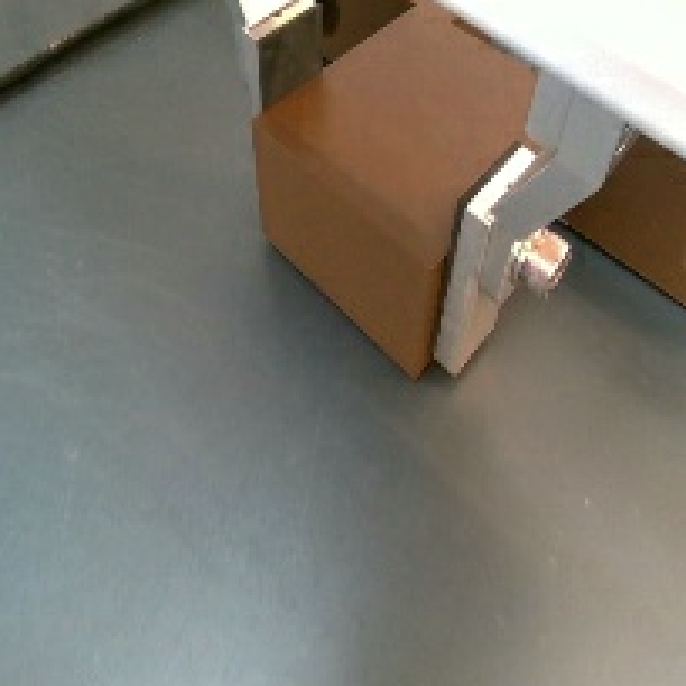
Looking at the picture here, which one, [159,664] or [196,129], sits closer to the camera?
[159,664]

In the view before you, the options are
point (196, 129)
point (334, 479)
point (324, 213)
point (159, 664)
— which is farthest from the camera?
point (196, 129)

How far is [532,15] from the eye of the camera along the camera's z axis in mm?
69

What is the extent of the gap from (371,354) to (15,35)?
0.17m

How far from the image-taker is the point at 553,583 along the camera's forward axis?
11.2 cm

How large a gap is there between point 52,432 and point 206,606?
54mm

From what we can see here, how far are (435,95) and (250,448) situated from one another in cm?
9.6

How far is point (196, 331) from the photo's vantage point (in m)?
0.14

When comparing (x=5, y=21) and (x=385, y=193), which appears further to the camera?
(x=5, y=21)

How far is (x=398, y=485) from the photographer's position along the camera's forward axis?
0.12 meters

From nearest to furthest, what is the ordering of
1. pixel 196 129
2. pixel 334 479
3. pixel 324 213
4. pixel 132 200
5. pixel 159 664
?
1. pixel 159 664
2. pixel 334 479
3. pixel 324 213
4. pixel 132 200
5. pixel 196 129

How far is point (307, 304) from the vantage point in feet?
0.50

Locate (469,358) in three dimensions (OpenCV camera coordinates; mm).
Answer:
(31, 3, 132)

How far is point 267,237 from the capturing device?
0.526ft

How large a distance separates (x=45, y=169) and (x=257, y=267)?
0.09 metres

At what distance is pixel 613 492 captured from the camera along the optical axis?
123 mm

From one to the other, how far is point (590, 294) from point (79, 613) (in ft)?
0.48

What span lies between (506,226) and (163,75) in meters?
0.16

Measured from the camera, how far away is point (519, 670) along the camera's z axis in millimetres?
103

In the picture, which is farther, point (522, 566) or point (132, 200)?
point (132, 200)

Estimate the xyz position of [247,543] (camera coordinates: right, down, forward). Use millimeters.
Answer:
(-21, 33, 115)

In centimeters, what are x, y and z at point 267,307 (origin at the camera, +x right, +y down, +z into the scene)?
(-2.2, -0.8, 15.1)

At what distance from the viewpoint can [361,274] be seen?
0.468 feet
